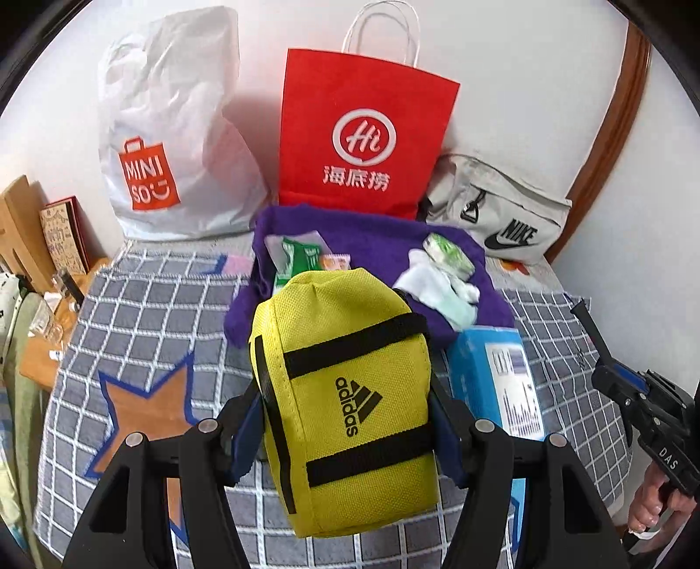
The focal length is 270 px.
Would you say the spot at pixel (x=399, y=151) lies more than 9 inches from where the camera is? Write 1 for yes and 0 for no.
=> 1
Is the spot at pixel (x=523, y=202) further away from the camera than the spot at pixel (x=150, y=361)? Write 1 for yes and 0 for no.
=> 1
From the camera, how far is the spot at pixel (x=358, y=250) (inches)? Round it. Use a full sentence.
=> The spot at pixel (x=358, y=250) lies at roughly 15 inches from the camera.
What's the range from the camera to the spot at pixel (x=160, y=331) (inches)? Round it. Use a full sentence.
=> Relative to the camera, the spot at pixel (x=160, y=331) sits at a depth of 10 inches.
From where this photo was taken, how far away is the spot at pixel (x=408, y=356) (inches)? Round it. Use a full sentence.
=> The spot at pixel (x=408, y=356) has a depth from the camera of 4 inches.
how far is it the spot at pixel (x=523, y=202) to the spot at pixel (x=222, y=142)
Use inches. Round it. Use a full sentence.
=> The actual distance between the spot at pixel (x=523, y=202) and the spot at pixel (x=222, y=142) is close to 19 inches.
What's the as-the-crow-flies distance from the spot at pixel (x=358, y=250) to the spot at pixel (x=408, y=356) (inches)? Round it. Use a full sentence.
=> The distance of the spot at pixel (x=358, y=250) from the spot at pixel (x=408, y=356) is about 12 inches.
